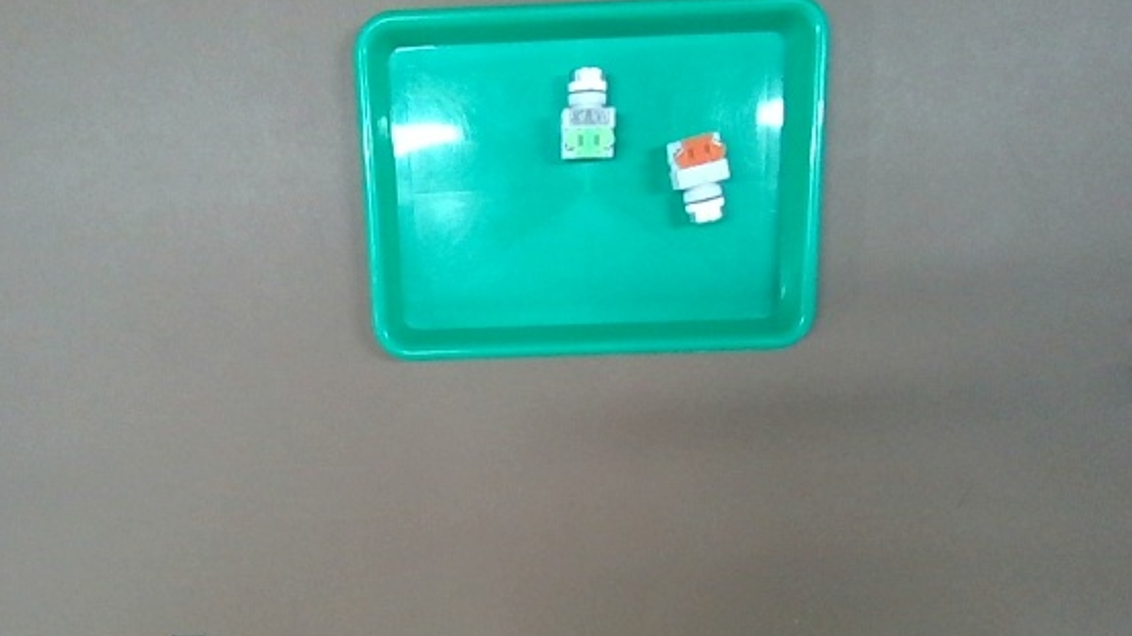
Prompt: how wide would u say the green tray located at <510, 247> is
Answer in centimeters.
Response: 33.5 cm

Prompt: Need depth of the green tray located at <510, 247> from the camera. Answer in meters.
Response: 0.618 m

